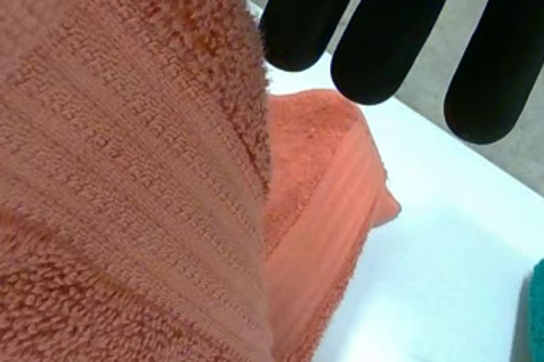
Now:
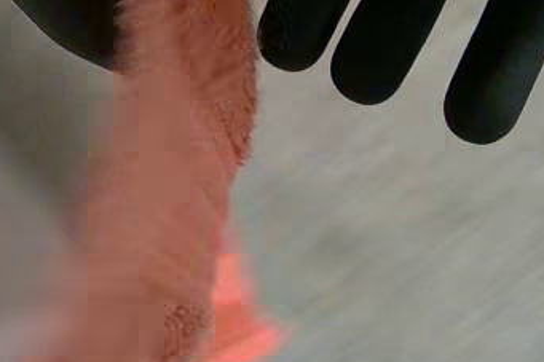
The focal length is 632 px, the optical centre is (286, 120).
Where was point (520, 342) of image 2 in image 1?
out of view
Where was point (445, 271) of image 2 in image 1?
out of view
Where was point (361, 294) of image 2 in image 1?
out of view
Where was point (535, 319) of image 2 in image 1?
out of view
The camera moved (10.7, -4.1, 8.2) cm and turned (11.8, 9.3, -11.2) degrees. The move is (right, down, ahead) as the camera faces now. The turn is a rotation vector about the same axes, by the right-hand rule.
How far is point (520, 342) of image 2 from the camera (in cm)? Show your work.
In image 1: out of view, so can't triangulate
Depth by eye ≈ 48.9 cm
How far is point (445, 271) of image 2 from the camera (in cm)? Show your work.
In image 1: out of view, so can't triangulate
Depth by eye ≈ 49.2 cm
